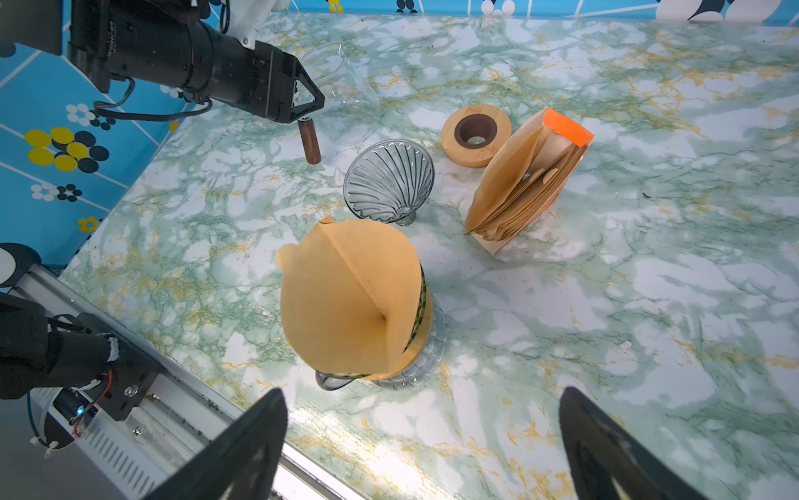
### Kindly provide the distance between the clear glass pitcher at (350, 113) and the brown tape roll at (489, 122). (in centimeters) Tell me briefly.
Close to 25.9 cm.

